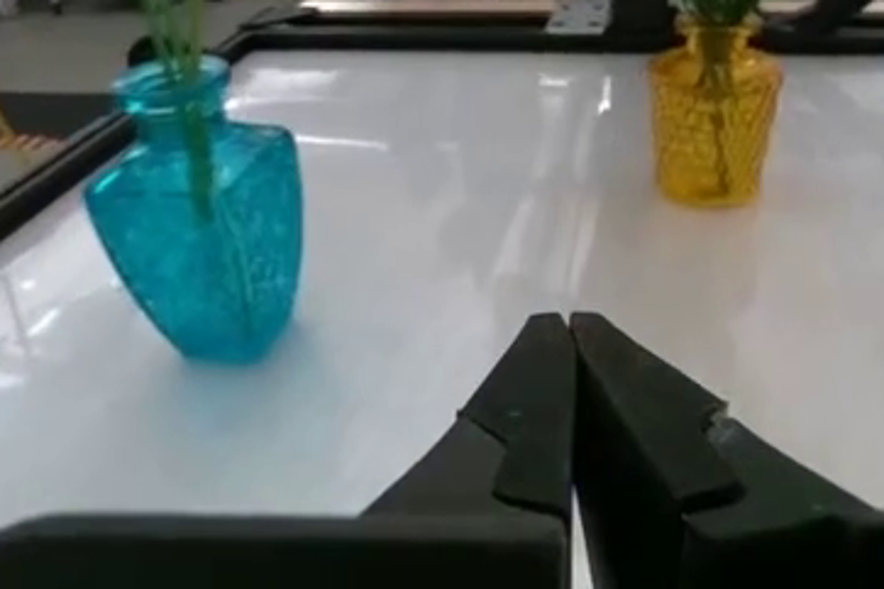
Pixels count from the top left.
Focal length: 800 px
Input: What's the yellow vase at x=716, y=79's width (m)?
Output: 0.067 m
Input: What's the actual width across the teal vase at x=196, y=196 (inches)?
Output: 3.3 in
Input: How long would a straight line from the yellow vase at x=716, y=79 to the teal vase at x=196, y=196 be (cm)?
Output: 27.5 cm
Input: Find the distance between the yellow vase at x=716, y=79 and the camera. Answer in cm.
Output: 43.0 cm
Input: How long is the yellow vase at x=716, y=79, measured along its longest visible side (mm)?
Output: 100 mm
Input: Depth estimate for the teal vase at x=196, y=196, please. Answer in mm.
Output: 307 mm
